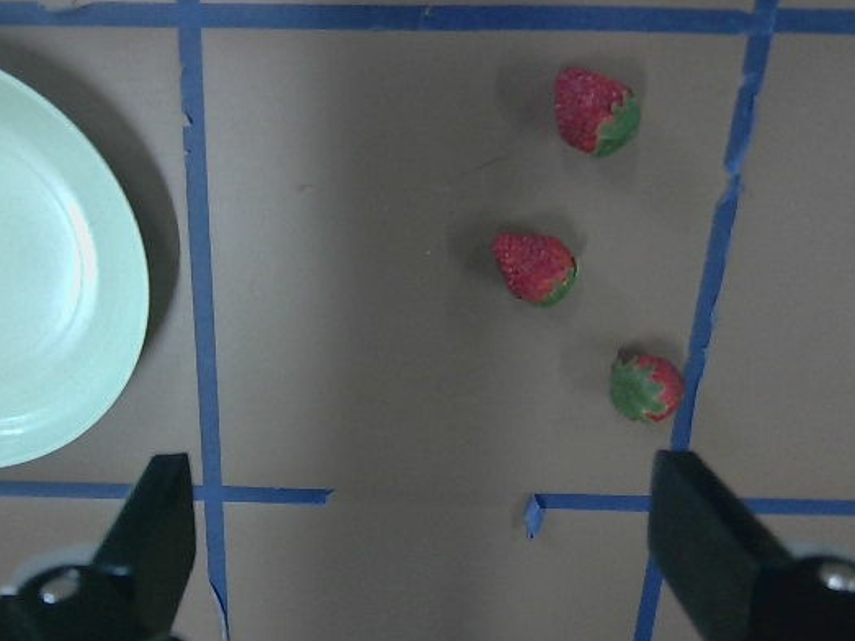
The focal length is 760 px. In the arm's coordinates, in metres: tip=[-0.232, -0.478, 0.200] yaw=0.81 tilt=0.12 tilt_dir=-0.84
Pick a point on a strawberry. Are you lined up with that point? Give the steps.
Strawberry: pixel (597, 108)
Spot straight below the gripper: (402, 231)
Error right in the image ≈ 0.076 m
Error up in the image ≈ 0.056 m
Image right, in the arm's axes = (cos(yaw), sin(yaw)) = (cos(0.81), sin(0.81)) = (0.689, 0.724)
Image up, in the arm's axes = (-sin(yaw), cos(yaw)) = (-0.724, 0.689)
Move = error right × image right + error up × image up = 0.076 × (0.689, 0.724) + 0.056 × (-0.724, 0.689) = (0.012, 0.094) m
Target = tip + move = (-0.232, -0.478) + (0.012, 0.094) = (-0.220, -0.384) m
Length of the move = √(0.012² + 0.094²) = 0.095 m
Lined up (within 0.02 m)? 0.095 ≥ 0.02, so no
